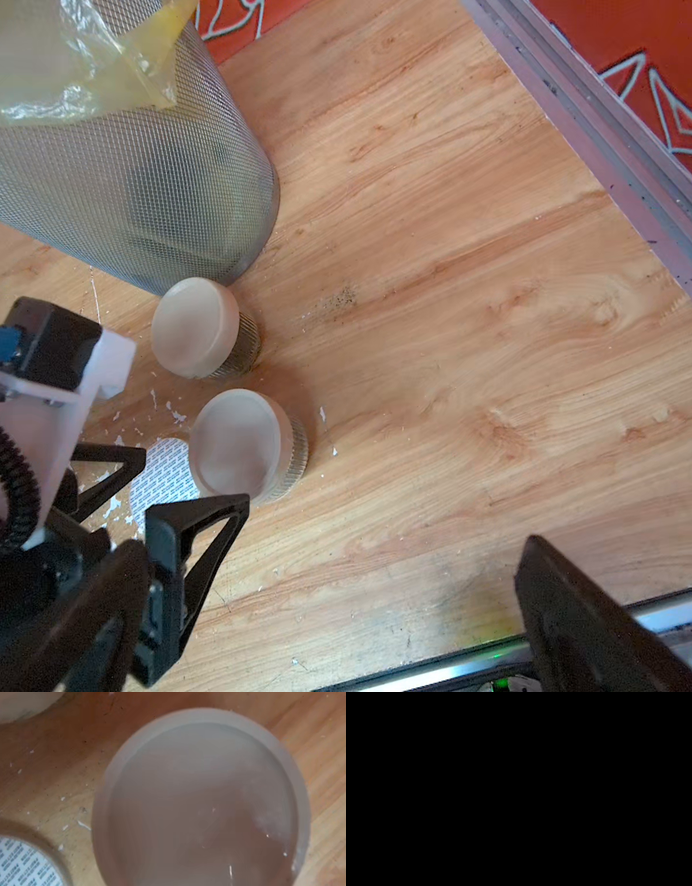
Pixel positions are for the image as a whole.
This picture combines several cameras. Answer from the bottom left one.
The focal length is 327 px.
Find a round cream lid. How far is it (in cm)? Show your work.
Location: (198, 823)
Endpoints: (106, 770), (295, 878)
Span in the image = √((295 - 106)² + (878 - 770)²) = 218 px
True span ≈ 8.5 cm
Distance from the camera = focal length × true span / span in the image = 327 × 8.5 / 218 = 12.8 cm
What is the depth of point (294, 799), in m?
0.130
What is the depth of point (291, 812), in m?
0.131
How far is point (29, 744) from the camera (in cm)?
19.0
